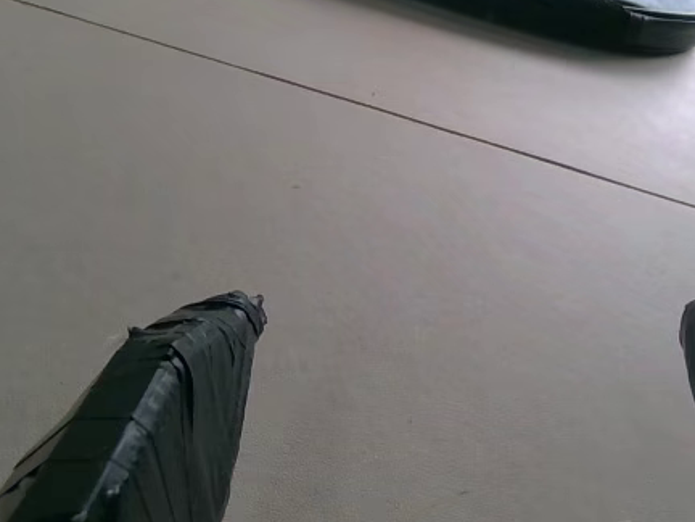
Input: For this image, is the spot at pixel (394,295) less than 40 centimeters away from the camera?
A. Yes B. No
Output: A
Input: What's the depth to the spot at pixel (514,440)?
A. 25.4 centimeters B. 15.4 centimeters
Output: B
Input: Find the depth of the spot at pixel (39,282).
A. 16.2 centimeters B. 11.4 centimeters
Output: A
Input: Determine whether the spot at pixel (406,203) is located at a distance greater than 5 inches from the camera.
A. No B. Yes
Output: B
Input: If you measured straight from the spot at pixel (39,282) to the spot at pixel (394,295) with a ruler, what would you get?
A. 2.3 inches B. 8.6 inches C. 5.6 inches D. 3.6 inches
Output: D
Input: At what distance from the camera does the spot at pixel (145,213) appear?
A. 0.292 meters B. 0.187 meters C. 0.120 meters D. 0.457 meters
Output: B
